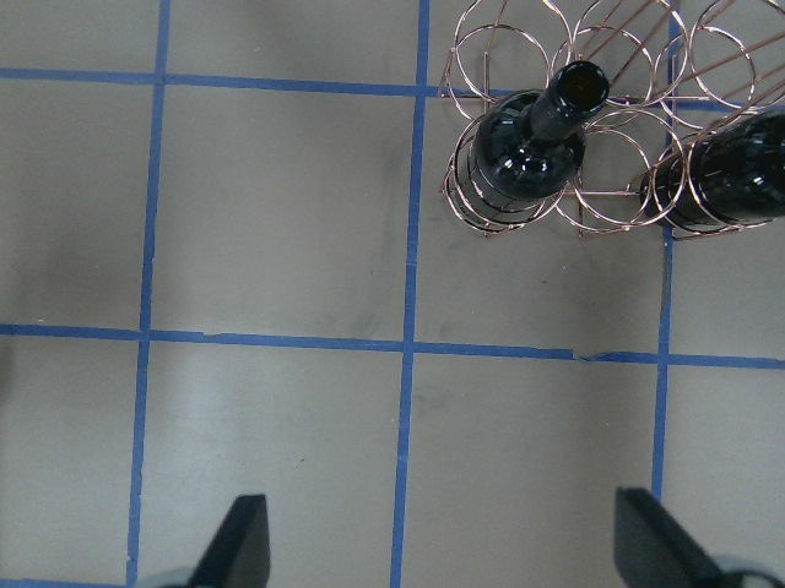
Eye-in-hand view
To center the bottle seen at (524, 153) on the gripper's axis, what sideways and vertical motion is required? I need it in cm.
6.7 cm to the right and 12.7 cm up
